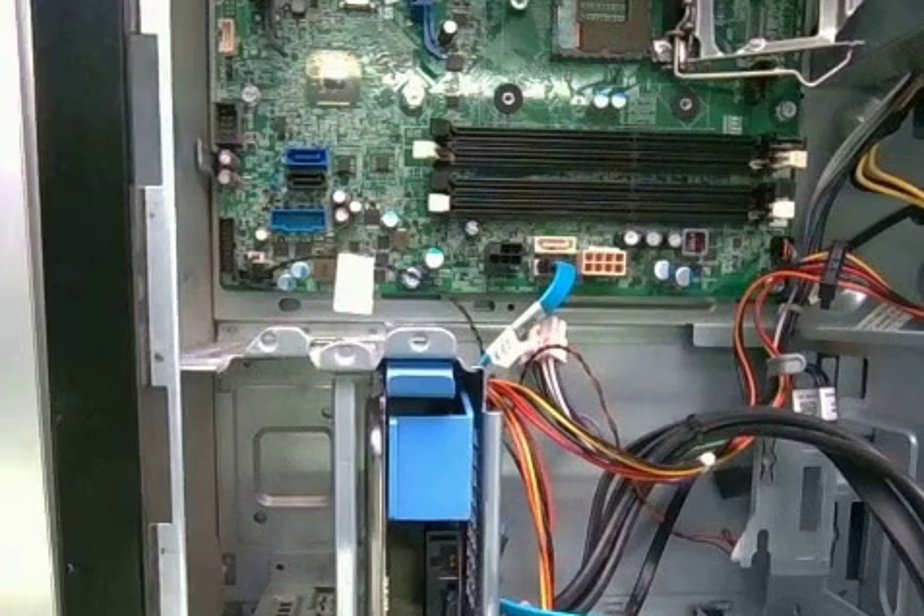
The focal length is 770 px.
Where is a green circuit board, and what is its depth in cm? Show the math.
Location: (347, 30)
Opposite edges: (214, 113), (799, 113)
Apparent size = 799 − 214 = 585 px
Actual size ≈ 24.5 cm
Depth = focal length × actual size / apparent size = 770 × 24.5 / 585 = 32.2 cm
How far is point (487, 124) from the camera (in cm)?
31.9
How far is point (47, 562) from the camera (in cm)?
34.9
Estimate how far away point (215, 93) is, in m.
0.312
